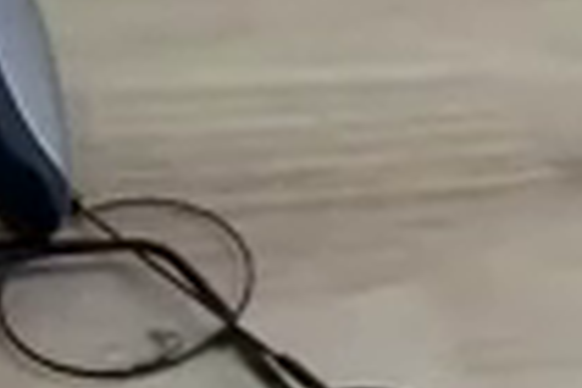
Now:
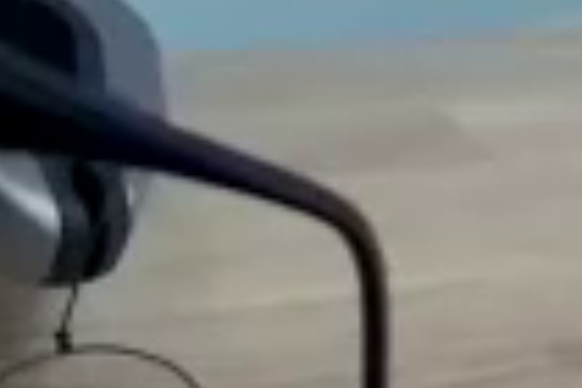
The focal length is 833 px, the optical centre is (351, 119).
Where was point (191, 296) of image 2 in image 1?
[180, 69]
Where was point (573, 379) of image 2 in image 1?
[578, 198]
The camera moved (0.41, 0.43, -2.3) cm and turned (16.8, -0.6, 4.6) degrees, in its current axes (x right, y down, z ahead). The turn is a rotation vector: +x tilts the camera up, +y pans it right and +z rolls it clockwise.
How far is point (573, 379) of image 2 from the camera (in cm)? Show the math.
Match in image 1: (578, 198)
Lens distortion: too large to triangulate
Depth by eye ≈ 22.0 cm
